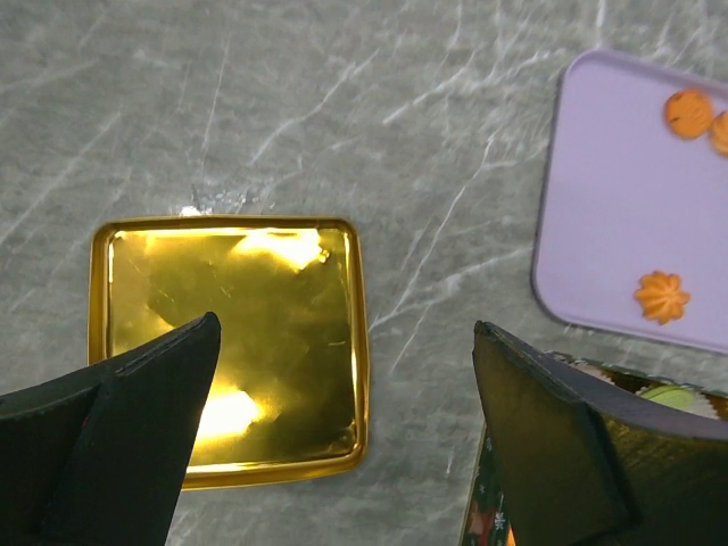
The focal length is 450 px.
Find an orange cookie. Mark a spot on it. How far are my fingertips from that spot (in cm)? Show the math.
Where the fingertips would meet: at (344, 328), depth ~ 14.9 cm
Orange cookie: at (688, 108), depth ~ 36.8 cm
Forward = object depth - fingertip depth = 36.8 - 14.9 = 21.9 cm
Right of the fingertips ~ 27.9 cm
Down from the fingertips ~ -15.7 cm
Straight-line distance = sqrt(forward**2 + right**2 + down**2) = sqrt(21.9**2 + 27.9**2 + (-15.7)**2) = 38.8 cm
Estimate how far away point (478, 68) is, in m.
0.35
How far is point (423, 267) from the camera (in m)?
0.33
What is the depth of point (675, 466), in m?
0.05
